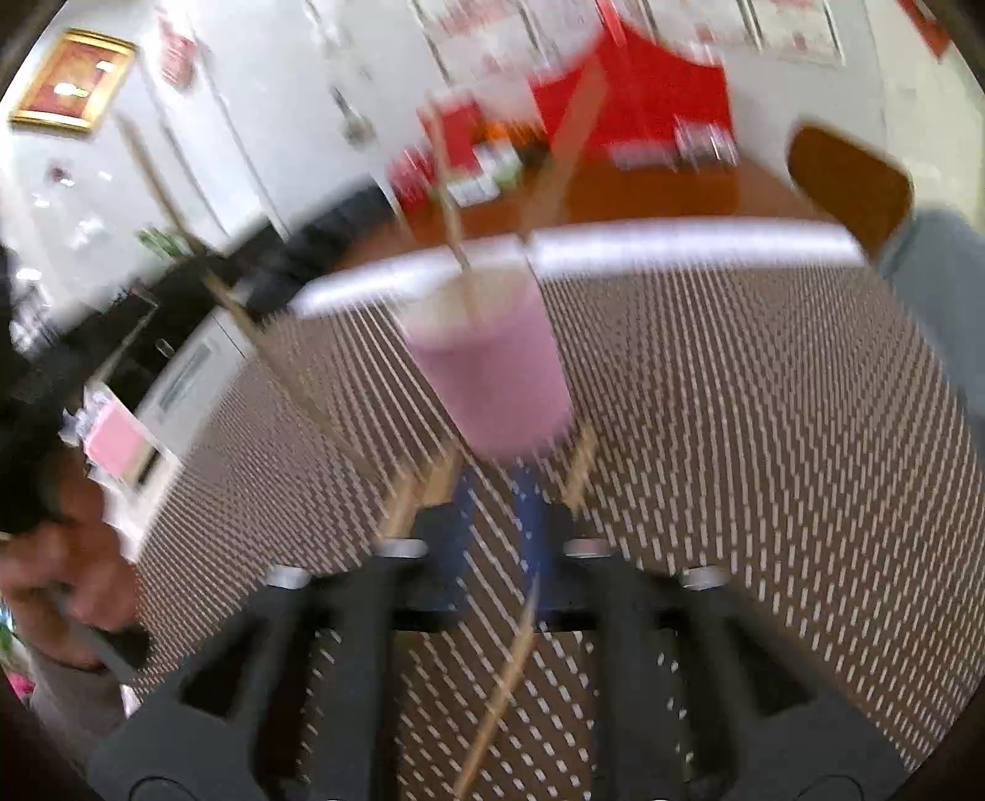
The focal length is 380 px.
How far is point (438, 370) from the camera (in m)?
0.197
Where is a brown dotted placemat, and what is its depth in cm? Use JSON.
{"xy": [777, 421], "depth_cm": 19.5}
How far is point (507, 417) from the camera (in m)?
0.217
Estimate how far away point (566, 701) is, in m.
0.133
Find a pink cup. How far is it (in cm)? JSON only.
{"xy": [480, 337], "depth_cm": 17.7}
